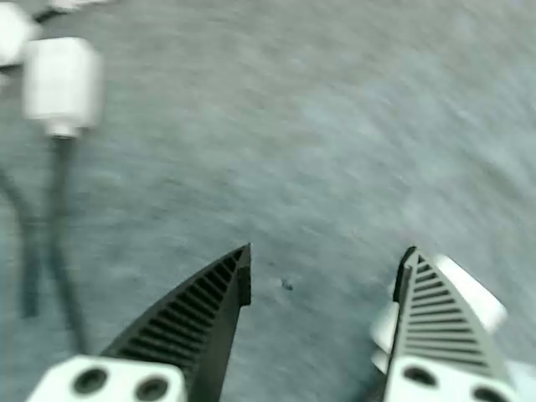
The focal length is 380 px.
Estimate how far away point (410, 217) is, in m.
0.19
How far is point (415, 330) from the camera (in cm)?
9.2
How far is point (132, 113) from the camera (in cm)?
22.1
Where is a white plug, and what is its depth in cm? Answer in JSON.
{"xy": [64, 66], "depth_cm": 21.1}
